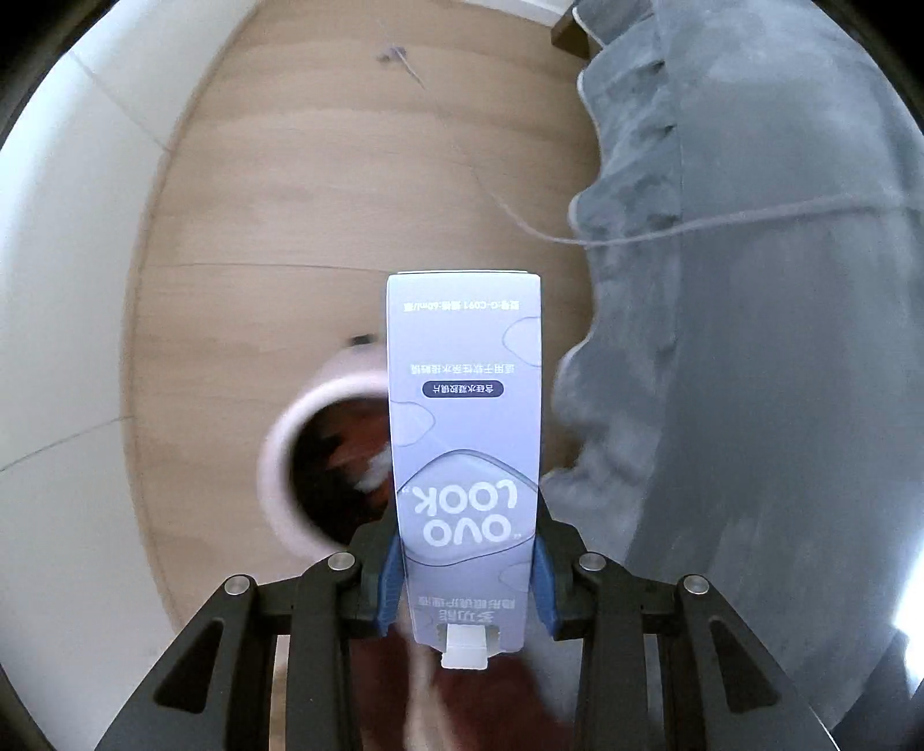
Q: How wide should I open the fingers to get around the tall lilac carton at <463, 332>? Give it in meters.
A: 0.036m
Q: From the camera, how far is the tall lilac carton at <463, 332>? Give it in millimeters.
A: 83mm
